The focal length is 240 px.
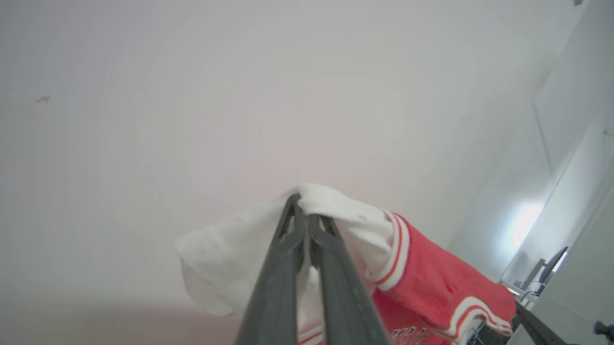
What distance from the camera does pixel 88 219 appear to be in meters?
0.21

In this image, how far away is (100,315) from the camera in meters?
0.24

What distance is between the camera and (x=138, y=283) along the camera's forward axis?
244mm

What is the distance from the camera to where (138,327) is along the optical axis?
258mm

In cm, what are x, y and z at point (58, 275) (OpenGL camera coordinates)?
(-23.6, -10.6, -21.2)

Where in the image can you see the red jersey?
[431, 283]

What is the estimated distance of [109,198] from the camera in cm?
21.4

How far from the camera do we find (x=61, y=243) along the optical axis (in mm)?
207

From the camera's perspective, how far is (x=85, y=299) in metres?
0.23

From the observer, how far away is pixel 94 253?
22.0 centimetres
